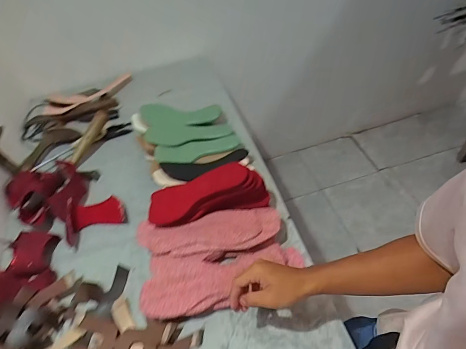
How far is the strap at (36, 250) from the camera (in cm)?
70.7
